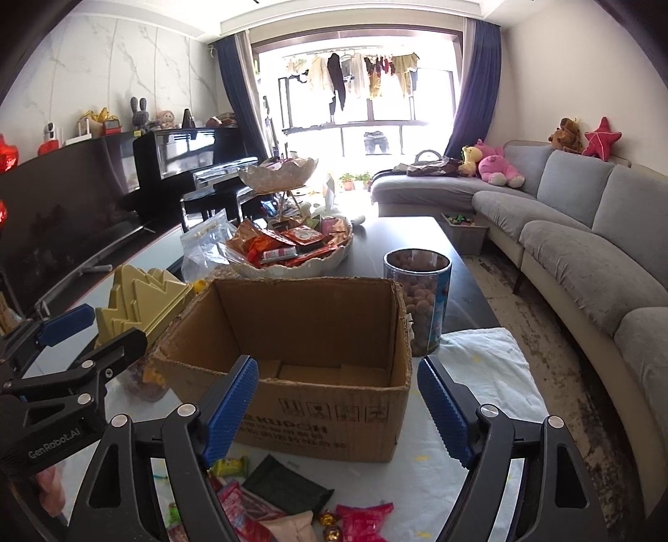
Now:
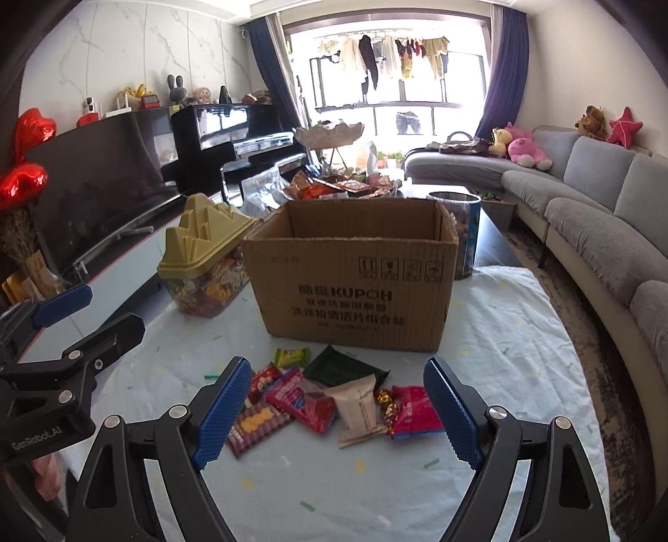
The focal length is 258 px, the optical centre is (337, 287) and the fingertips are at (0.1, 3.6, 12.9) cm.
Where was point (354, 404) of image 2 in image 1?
[291, 536]
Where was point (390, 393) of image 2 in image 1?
[333, 515]
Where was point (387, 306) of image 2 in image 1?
[324, 436]
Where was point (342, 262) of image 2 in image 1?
[262, 399]
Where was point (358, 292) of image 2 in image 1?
[287, 423]
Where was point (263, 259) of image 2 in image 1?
[177, 379]
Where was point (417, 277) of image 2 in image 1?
[355, 418]
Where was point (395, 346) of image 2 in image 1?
[341, 459]
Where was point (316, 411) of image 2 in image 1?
[256, 532]
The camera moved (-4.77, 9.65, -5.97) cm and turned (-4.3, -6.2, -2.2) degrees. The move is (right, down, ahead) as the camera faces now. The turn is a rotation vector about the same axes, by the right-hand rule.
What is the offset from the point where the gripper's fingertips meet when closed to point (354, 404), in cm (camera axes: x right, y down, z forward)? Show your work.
Same point in image 1: (291, 536)
Lens distortion: too large to triangulate
Estimated depth ≈ 21.9 cm
Right of the camera ≈ 1.5 cm
Down from the camera ≈ 10.8 cm
Offset = (right, down, depth) - fingertips = (1.5, 10.8, 21.9) - (0.1, 3.6, 12.9) = (1.4, 7.2, 9.0) cm
Between the fingers? no
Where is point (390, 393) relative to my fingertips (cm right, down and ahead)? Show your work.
Same point in image 1: (333, 515)
Lens distortion: too large to triangulate
Estimated depth ≈ 25.4 cm
Right of the camera ≈ 5.6 cm
Down from the camera ≈ 11.3 cm
Offset = (right, down, depth) - fingertips = (5.6, 11.3, 25.4) - (0.1, 3.6, 12.9) = (5.5, 7.7, 12.5) cm
Between the fingers? no
